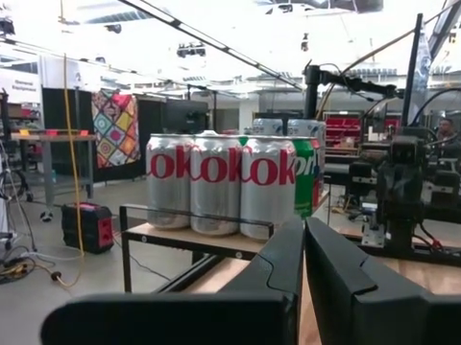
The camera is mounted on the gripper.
[request] Does the silver can near [216, 149] measure wider than 3cm? Reply YES or NO.
[reply] YES
[request] which way should the green can near [305, 153] move sideways to be horizontally centered in the image? one word please.
[reply] left
[request] Given that the green can near [305, 153] won't move, must the silver can near [216, 149] go left or right to reach it?
[reply] right
